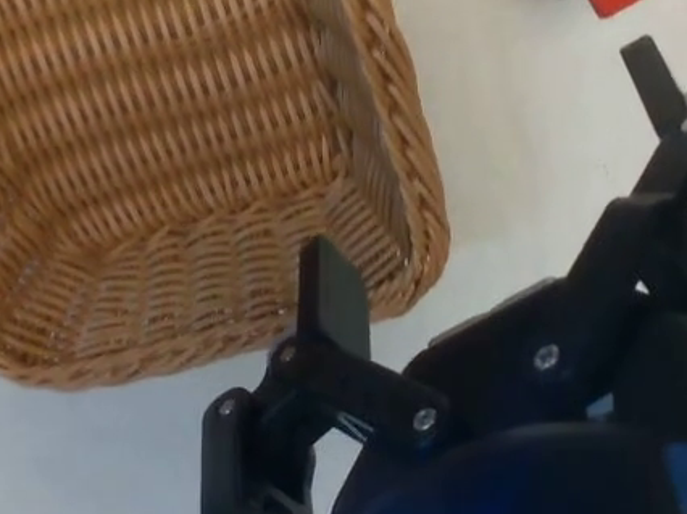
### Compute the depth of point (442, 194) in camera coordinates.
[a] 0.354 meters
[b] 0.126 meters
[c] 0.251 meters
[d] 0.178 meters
[a] 0.354 meters

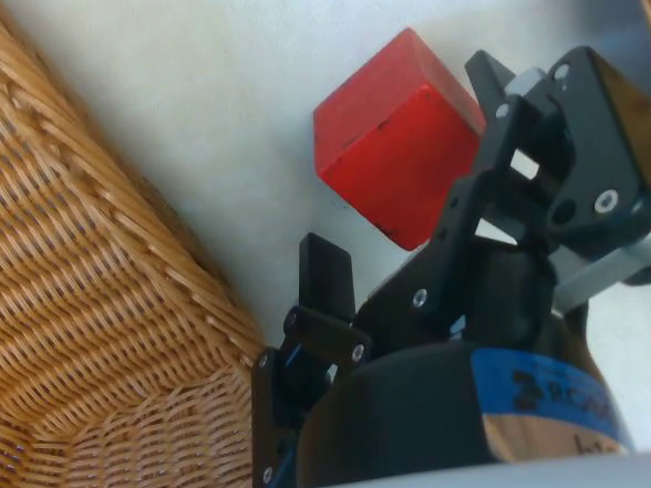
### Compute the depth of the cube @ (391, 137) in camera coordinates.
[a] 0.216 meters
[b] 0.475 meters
[a] 0.216 meters

